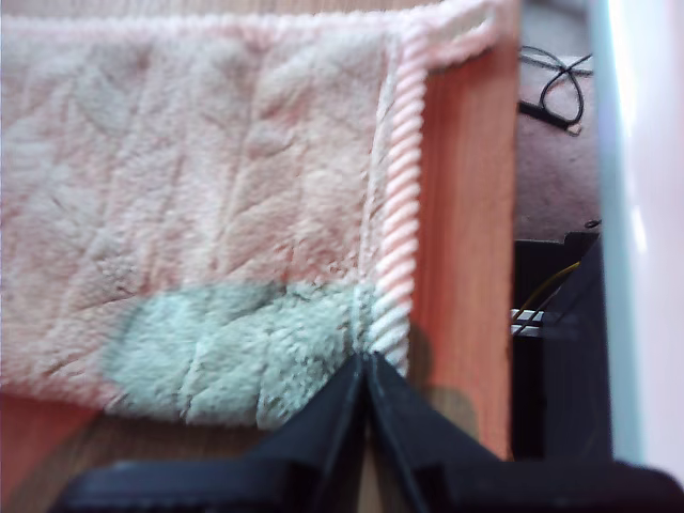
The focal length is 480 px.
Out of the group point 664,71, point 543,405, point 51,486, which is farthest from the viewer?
point 543,405

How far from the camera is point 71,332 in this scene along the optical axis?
0.446 feet

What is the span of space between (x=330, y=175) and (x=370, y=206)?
0.017 m

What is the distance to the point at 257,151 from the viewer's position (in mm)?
154

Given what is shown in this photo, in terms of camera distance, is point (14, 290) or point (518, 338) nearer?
point (14, 290)

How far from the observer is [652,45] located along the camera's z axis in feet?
0.549

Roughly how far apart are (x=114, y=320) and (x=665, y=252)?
161 mm

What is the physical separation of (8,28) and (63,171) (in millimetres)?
80

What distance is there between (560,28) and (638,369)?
1.234m

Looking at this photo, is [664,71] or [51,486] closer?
[51,486]

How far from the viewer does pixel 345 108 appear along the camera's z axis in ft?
0.509

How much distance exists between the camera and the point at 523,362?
0.738 m

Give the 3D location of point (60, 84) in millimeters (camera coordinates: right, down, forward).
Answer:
(-101, -62, 169)

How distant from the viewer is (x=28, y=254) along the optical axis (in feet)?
0.480

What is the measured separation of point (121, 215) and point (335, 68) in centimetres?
8.3

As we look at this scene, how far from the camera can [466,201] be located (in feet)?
0.511

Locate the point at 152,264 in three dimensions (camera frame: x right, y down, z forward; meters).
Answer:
(-0.059, 0.001, 0.145)

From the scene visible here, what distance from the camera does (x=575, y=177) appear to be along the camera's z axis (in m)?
0.989

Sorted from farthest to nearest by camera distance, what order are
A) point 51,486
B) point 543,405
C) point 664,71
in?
point 543,405 → point 664,71 → point 51,486

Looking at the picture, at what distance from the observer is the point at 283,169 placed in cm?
15.1

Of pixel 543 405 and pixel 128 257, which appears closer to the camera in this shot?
pixel 128 257

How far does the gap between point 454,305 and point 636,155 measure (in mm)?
78

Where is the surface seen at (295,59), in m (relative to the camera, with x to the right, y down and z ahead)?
(-0.018, -0.068, 0.163)
